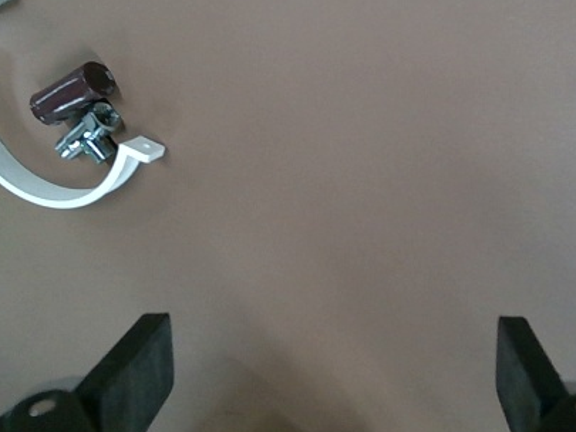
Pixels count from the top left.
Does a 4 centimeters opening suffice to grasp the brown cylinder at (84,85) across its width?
yes
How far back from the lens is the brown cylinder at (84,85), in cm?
41.4
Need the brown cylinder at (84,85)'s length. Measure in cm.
6.7
